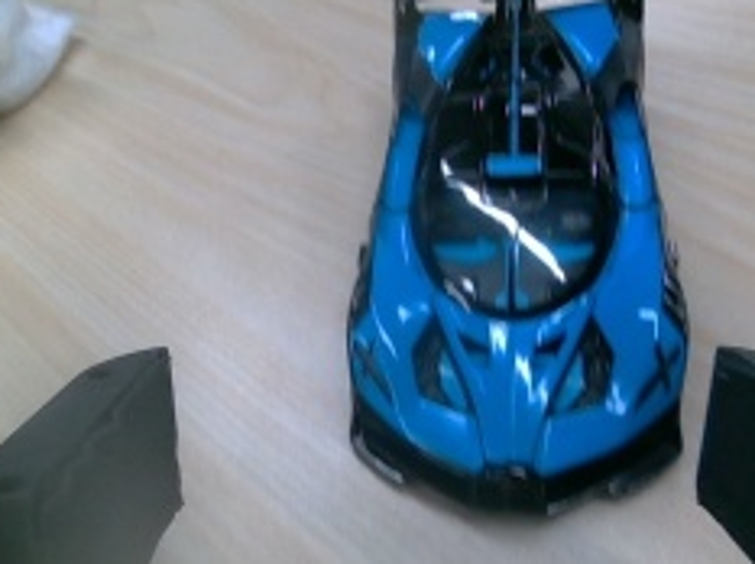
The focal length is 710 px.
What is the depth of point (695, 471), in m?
0.14
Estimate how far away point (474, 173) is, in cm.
15.3
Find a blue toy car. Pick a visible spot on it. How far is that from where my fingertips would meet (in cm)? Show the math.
Where the fingertips would meet: at (434, 383), depth ≈ 11.2 cm
Blue toy car: at (520, 264), depth ≈ 14.2 cm
Ahead = object depth − fingertip depth = 14.2 − 11.2 = 3.0 cm
Right of the fingertips ≈ 2.0 cm
Down from the fingertips ≈ -2.2 cm
Distance = √(ahead² + right² + down²) = √(3.0² + 2.0² + (-2.2)²) = 4.2 cm
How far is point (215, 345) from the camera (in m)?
0.17
